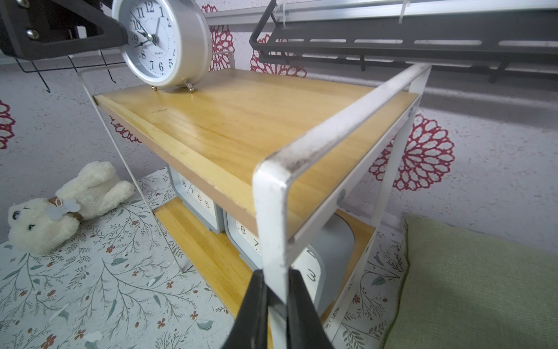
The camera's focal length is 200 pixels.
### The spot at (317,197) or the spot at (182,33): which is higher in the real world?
The spot at (182,33)

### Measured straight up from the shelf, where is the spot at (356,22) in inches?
2.3 inches

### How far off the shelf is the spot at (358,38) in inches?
1.5 inches

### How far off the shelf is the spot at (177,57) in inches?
1.4 inches

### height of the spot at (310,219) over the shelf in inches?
0.0 inches

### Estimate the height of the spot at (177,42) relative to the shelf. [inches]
1.8 inches

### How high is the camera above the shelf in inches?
2.3 inches

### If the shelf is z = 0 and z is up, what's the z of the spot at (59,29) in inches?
2.3 inches

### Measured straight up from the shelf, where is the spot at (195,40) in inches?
1.9 inches

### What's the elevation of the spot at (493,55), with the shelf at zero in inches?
1.1 inches

